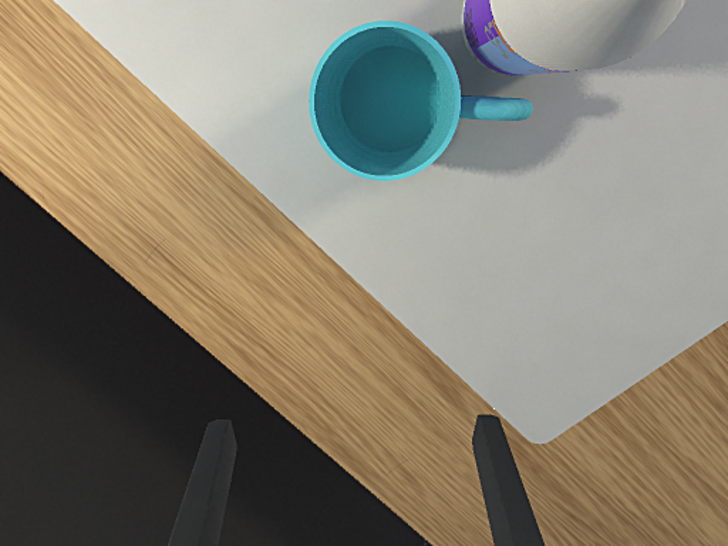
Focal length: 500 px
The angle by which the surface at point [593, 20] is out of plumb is 24 deg.
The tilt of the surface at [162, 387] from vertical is 0 deg.
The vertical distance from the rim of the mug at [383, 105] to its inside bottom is 6 centimetres.
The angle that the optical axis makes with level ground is 69 deg.
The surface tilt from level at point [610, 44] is 66 deg.
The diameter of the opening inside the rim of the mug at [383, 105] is 7 centimetres.
